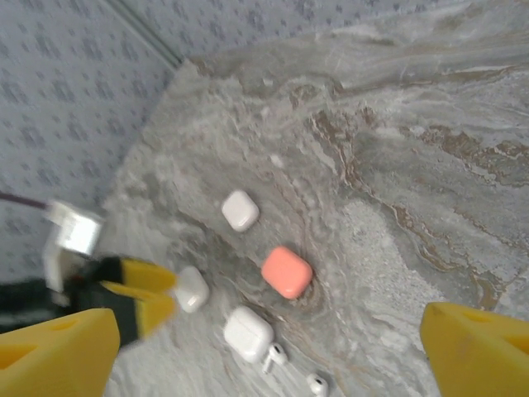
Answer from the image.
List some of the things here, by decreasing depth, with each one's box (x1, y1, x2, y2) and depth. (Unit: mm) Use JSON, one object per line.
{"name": "white earbud case", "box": [224, 306, 274, 363], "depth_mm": 346}
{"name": "white wireless earbud", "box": [262, 342, 288, 374], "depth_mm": 326}

